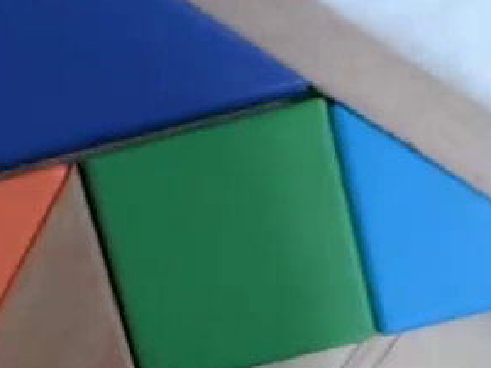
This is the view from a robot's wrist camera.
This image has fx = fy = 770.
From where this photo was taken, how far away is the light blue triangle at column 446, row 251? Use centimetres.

From the viewpoint of this photo, the light blue triangle at column 446, row 251 is 11.6 cm away.

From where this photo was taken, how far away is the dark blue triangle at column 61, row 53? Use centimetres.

From the viewpoint of this photo, the dark blue triangle at column 61, row 53 is 11.3 cm away.

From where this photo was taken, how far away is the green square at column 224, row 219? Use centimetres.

From the viewpoint of this photo, the green square at column 224, row 219 is 11.5 cm away.

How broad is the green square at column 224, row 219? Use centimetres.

A grasp on the green square at column 224, row 219 requires a jaw opening of about 3.6 cm.

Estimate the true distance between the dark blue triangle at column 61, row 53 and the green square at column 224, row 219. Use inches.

As the crow flies, the dark blue triangle at column 61, row 53 to the green square at column 224, row 219 is 1.3 in.

